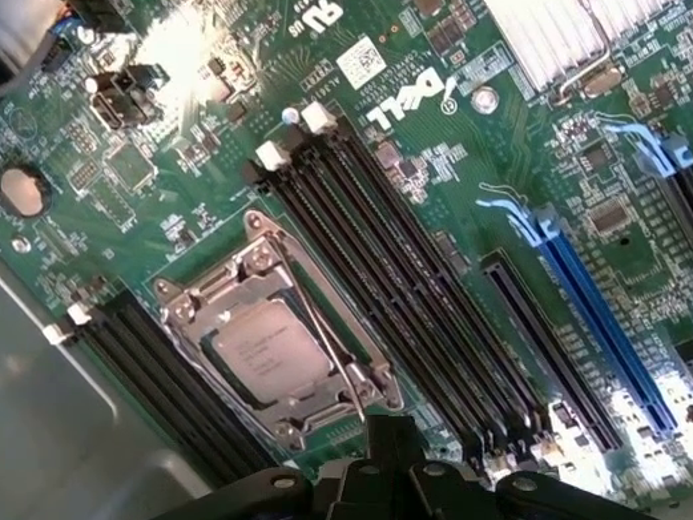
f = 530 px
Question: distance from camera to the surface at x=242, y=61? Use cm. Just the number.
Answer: 18.0

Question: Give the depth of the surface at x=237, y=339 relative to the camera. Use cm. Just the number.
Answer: 21.4

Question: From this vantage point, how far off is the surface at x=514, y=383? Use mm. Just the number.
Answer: 198

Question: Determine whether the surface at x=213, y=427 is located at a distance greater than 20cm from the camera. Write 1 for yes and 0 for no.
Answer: 1

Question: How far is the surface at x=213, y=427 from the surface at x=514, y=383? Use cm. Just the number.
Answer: 13.8

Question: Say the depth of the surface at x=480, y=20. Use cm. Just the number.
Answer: 15.9

